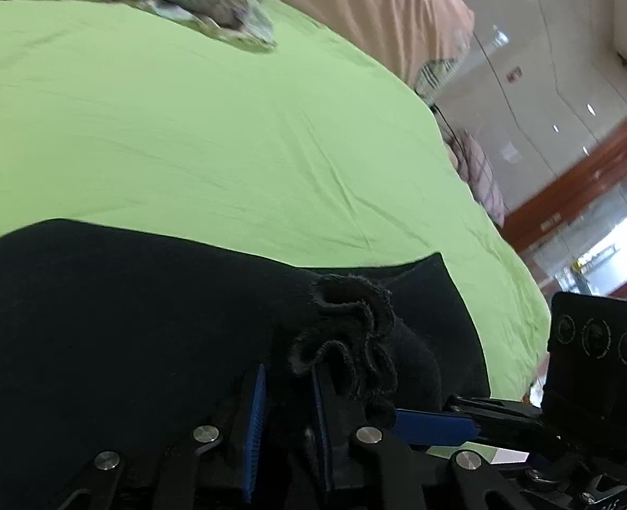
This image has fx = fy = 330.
### How far away does the point at (368, 46) sit from the point where this was shot?
a) 24.2 inches
b) 48.8 inches
a

### Estimate the camera's range to the point at (535, 95).
a) 28.5 inches
b) 50.2 inches
b

### Range to the point at (332, 412)?
a) 3.3 inches
b) 5.6 inches
c) 1.2 inches
d) 2.0 inches
a

### Camera-to-point at (128, 78) range?
a) 14.6 inches
b) 59.9 inches
c) 7.2 inches
d) 29.6 inches
c

### Need depth of the point at (314, 176) from the camera.
a) 2.8 inches
b) 10.9 inches
c) 5.5 inches
b

### So how far away from us is the point at (544, 337) in this picture?
a) 32.9 inches
b) 52.6 inches
c) 20.5 inches
d) 84.2 inches
c

